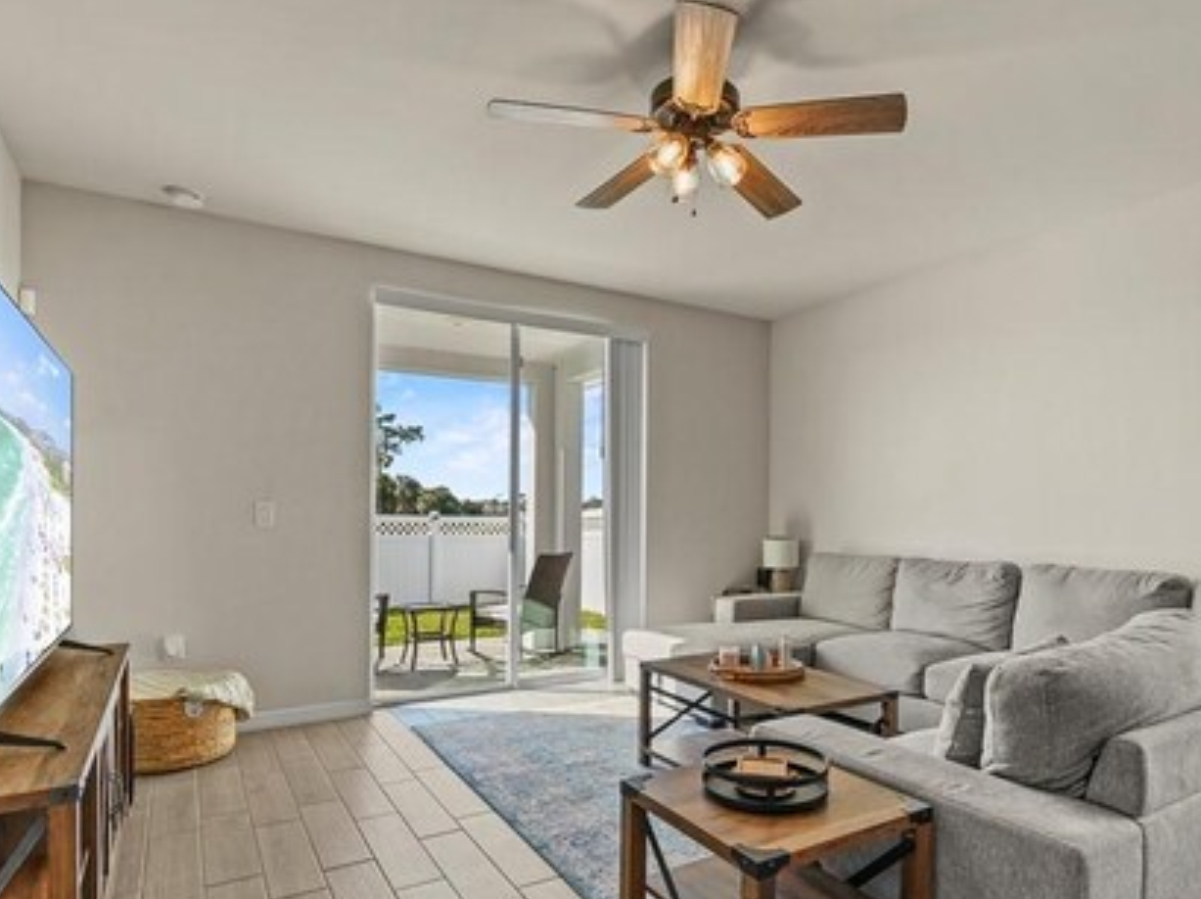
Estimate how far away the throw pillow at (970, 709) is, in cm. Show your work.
Opposite edges: (1057, 635), (966, 766)
Physical span ≈ 35.4 cm
Span in the image = √((1057 - 966)² + (766 - 635)²) = 160 px
Focal length ≈ 780 px
Depth = focal length × physical span / span in the image = 780 × 35.4 / 160 = 172.6 cm
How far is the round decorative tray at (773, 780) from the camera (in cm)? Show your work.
Opposite edges: (700, 771), (829, 781)
Physical span ≈ 26.0 cm
Span in the image = √((829 - 700)² + (781 - 771)²) = 129 px
Depth = focal length × physical span / span in the image = 780 × 26.0 / 129 = 157.2 cm
